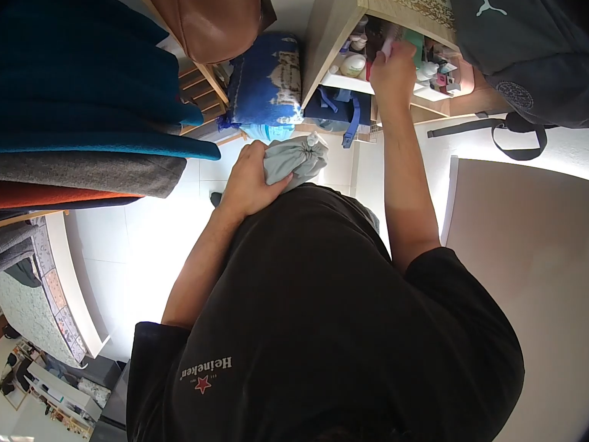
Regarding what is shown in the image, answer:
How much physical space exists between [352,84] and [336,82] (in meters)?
0.03

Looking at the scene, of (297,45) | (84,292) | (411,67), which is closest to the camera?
(411,67)

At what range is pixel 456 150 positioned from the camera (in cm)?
49.1

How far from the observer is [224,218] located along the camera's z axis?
38.0 cm

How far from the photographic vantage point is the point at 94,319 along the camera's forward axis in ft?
4.49

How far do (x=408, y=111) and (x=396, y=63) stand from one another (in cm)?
8.6

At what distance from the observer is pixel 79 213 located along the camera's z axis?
1198 millimetres

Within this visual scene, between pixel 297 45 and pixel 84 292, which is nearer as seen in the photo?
pixel 297 45

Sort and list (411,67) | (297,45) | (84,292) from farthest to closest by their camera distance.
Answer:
(84,292)
(297,45)
(411,67)

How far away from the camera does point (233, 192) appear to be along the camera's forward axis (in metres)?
0.39

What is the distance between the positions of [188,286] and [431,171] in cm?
70.9

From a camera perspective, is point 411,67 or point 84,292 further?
point 84,292

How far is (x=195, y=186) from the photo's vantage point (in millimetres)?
1311

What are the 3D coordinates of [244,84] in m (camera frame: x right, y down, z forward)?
(-0.154, -0.440, 0.650)

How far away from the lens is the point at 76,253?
1.21 m

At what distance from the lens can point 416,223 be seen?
13.14 inches

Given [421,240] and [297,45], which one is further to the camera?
[297,45]

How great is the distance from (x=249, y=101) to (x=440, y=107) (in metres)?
0.56

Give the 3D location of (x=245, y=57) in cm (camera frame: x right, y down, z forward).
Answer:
(-15.7, -55.7, 64.1)

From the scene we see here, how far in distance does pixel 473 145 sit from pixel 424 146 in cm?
20.1

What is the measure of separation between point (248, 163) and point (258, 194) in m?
0.06

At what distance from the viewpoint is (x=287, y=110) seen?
693 mm

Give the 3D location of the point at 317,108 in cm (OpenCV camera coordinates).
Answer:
(7.9, -37.7, 72.3)
